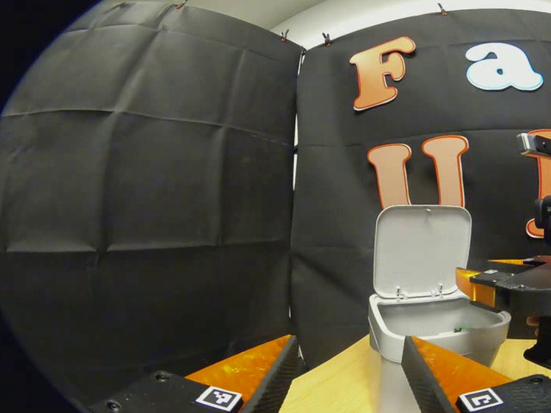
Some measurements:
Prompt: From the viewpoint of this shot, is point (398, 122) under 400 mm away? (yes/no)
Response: No

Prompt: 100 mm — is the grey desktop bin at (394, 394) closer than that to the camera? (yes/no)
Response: No

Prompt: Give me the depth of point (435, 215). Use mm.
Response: ~400 mm

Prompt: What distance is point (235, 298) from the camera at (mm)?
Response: ~760 mm

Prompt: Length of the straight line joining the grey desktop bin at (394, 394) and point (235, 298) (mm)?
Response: ~589 mm

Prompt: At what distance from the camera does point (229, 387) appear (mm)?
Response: ~81 mm

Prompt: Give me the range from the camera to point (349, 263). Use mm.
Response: ~823 mm

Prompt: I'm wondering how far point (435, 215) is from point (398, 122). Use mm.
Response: ~455 mm

